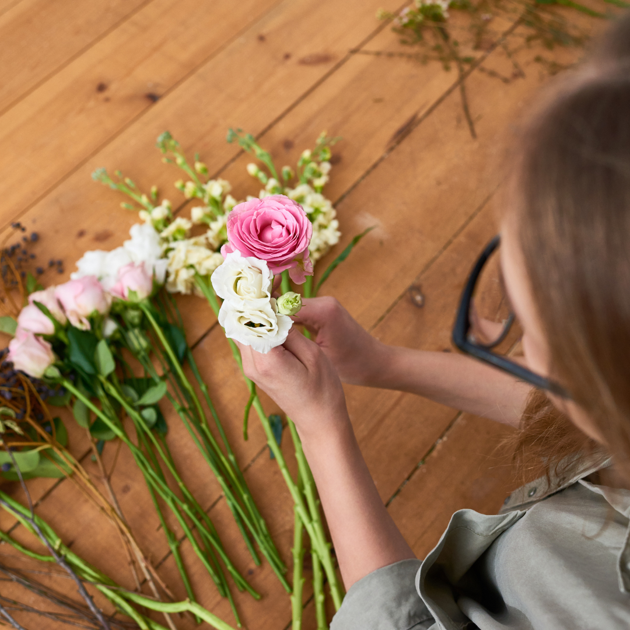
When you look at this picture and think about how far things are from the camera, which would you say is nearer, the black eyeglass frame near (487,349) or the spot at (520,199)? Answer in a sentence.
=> Between the black eyeglass frame near (487,349) and the spot at (520,199), the one more in the foreground is the spot at (520,199).
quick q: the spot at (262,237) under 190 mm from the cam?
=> No
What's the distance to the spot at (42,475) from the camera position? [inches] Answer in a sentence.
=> From the lens, the spot at (42,475) is about 26.0 in away.
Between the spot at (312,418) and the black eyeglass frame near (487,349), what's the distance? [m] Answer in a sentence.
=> The spot at (312,418) and the black eyeglass frame near (487,349) are 0.151 m apart.
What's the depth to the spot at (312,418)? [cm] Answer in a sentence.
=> Along the camera's viewing axis, the spot at (312,418) is 54.5 cm out.
